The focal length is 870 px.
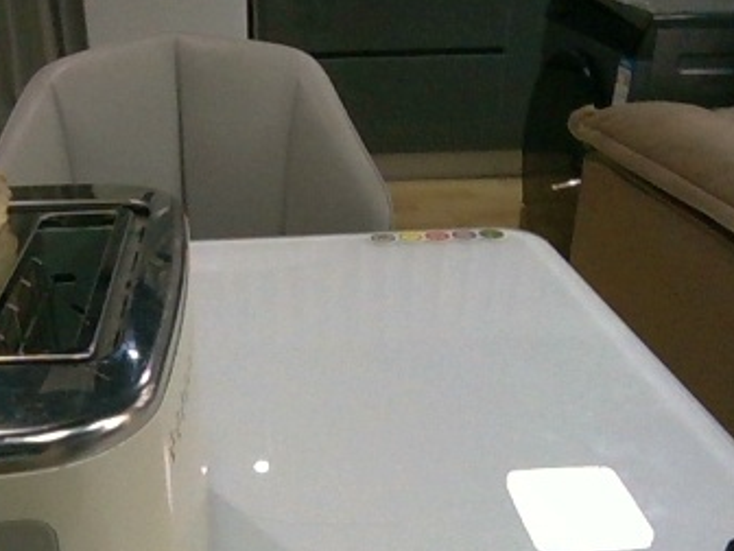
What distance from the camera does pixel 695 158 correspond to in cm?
152.8

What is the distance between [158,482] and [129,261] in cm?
11.4

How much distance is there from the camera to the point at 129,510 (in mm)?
270

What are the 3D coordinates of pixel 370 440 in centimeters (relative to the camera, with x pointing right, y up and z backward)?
(0.2, -11.1, -58.3)

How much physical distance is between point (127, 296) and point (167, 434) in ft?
0.214

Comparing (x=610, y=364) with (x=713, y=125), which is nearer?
(x=610, y=364)

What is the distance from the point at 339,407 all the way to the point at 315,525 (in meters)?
0.131

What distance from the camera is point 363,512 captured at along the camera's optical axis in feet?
1.681

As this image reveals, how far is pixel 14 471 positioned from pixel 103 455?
27 mm

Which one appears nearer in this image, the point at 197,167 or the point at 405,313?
the point at 405,313

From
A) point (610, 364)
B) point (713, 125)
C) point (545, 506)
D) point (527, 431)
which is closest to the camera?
point (545, 506)

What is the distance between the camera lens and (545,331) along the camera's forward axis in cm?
73.9

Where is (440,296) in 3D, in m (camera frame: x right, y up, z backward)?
(0.063, -0.020, -0.794)

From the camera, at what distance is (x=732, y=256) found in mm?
1374

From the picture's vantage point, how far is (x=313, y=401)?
24.65 inches

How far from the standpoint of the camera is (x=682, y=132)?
1618mm

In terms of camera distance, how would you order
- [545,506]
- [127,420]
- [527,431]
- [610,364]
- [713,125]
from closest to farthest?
[127,420], [545,506], [527,431], [610,364], [713,125]

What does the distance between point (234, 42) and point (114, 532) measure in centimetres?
92.7

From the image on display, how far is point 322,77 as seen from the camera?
1094mm

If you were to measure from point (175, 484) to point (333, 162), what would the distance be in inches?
29.85

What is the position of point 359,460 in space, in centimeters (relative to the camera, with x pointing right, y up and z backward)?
(-0.5, -12.0, -56.1)

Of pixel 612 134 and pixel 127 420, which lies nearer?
pixel 127 420

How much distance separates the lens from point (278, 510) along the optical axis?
0.510 metres
